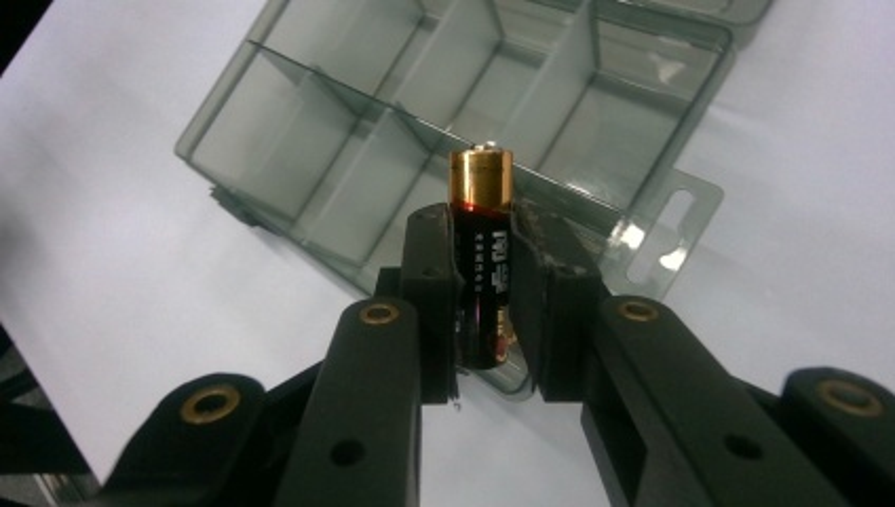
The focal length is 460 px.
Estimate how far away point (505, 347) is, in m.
0.095
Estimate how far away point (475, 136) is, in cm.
20.8
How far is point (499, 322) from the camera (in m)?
0.094
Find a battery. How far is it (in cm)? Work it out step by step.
Pixel: (480, 184)
Opposite edges: (480, 146), (483, 368)
Size in the image = √((483 - 480)² + (368 - 146)²) = 222 px
True size ≈ 4.4 cm
Distance = focal length × true size / size in the image = 460 × 4.4 / 222 = 9.1 cm
